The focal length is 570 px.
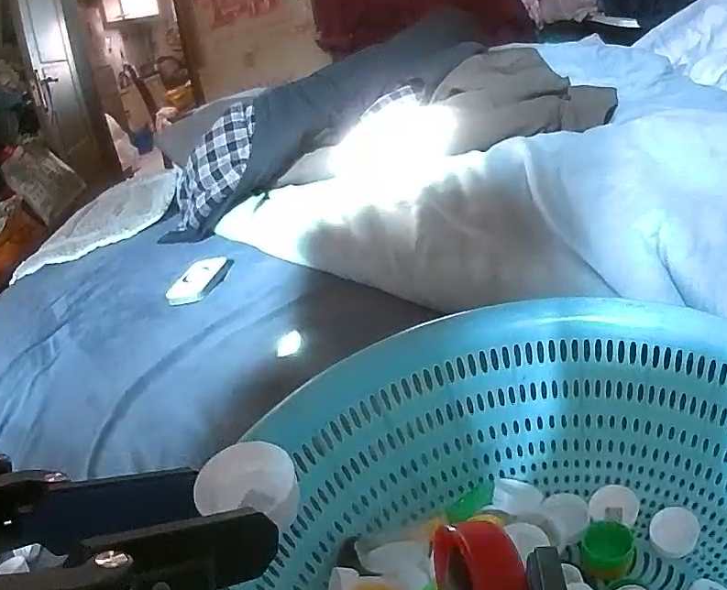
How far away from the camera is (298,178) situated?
0.863 metres

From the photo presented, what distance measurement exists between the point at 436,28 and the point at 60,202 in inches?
61.35

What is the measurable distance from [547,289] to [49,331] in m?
0.690

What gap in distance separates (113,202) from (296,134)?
0.625 m

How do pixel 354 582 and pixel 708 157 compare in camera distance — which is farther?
pixel 708 157

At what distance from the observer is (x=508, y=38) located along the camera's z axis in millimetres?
1525

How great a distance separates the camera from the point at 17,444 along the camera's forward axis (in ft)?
1.718

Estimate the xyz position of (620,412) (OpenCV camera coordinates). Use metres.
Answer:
(0.149, 0.066, 0.299)

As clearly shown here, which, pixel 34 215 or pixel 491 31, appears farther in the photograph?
pixel 34 215

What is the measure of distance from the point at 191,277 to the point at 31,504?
64.0 centimetres

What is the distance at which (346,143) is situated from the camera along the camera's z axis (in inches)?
33.96

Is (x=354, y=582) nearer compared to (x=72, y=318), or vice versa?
(x=354, y=582)

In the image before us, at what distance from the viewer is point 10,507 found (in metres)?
0.121

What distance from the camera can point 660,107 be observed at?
2.523 feet

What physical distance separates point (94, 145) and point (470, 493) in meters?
2.798

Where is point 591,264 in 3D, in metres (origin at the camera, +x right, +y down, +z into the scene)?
(0.190, -0.031, 0.451)

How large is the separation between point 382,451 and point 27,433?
1.485 feet

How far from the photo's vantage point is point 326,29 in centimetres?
155.2

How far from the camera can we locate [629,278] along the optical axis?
408 mm

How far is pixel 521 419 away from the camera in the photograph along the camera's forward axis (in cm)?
31.9

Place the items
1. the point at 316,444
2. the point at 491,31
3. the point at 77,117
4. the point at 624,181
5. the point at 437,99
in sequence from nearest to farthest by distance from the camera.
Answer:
the point at 316,444, the point at 624,181, the point at 437,99, the point at 491,31, the point at 77,117

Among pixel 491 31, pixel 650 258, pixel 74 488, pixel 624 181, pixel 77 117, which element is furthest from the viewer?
pixel 77 117

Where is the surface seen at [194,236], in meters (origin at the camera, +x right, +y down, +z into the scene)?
(-0.281, -0.104, 0.909)
